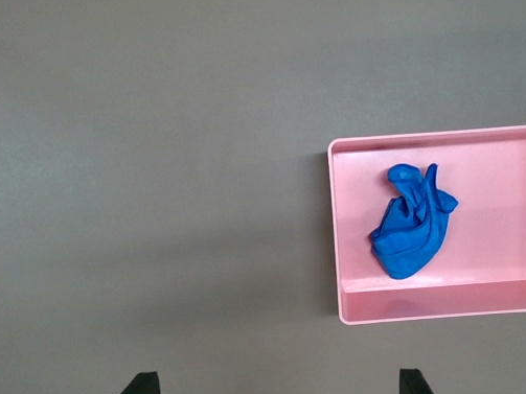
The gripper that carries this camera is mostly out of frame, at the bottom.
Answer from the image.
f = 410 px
Pointing the fingers straight at the blue cloth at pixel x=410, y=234 calls for a shift of 162 mm to the right and 6 mm up.
